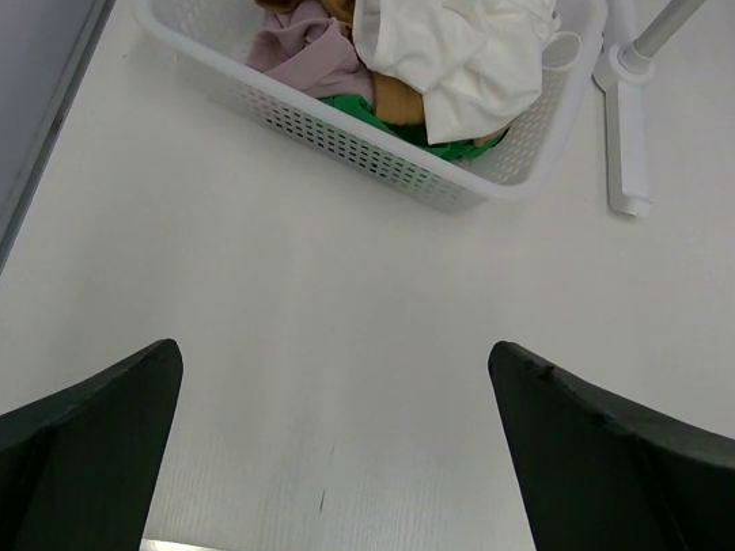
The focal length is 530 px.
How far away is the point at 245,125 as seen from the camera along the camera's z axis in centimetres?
49.2

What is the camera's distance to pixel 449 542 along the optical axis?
15.34 inches

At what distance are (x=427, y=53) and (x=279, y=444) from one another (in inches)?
12.01

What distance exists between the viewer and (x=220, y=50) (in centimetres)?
50.5

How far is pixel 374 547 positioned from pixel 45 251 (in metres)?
0.35

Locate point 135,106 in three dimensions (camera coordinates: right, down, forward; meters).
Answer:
(-0.214, -0.156, 0.481)

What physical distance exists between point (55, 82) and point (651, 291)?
1.959 ft

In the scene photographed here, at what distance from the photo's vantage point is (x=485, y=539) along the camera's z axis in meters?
0.40

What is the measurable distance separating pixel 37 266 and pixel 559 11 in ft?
1.67

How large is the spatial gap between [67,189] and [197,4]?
0.20m

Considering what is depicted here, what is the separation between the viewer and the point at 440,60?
1.249 ft

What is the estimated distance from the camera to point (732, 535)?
61mm

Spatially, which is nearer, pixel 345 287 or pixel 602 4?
pixel 345 287

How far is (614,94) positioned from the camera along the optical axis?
0.57m

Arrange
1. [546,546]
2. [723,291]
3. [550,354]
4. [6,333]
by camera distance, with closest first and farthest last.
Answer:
[546,546], [6,333], [550,354], [723,291]

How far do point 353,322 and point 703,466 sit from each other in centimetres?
37.8

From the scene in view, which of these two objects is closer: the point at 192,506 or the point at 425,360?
the point at 192,506

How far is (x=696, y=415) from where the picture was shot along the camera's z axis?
0.46 meters

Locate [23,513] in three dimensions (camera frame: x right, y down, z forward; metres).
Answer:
(-0.049, 0.034, 0.073)

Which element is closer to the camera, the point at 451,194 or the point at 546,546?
the point at 546,546

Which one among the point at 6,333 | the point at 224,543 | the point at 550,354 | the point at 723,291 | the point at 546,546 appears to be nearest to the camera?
the point at 546,546

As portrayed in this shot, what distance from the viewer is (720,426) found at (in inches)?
18.16

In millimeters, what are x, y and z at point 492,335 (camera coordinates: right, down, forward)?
(107, 52, 457)
